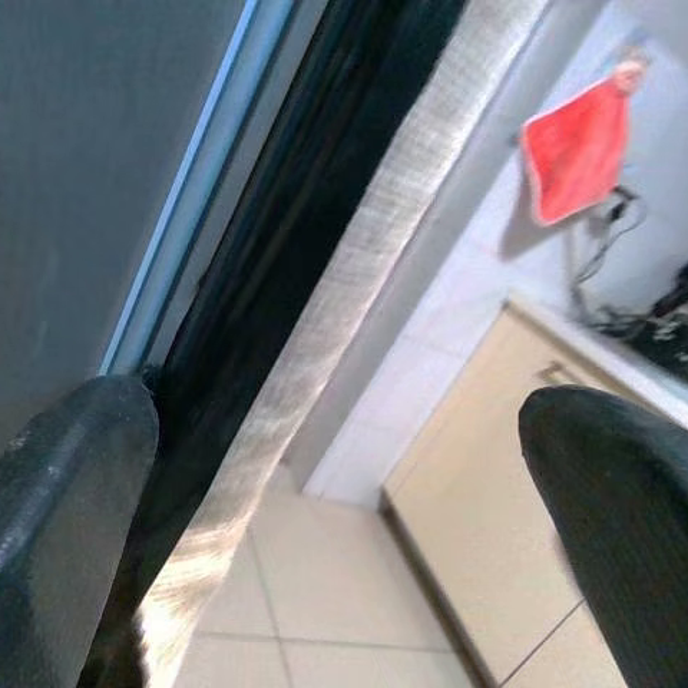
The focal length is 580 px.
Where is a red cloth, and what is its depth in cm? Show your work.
Location: (574, 146)
Edges: (529, 177), (626, 129)
Span in the image = √((626 - 529)² + (177 - 129)²) = 108 px
True span ≈ 17.4 cm
Depth = focal length · true span / span in the image = 580 · 17.4 / 108 = 93.4 cm
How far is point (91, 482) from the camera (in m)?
0.071
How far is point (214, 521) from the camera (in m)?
0.108
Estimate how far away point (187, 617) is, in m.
0.121
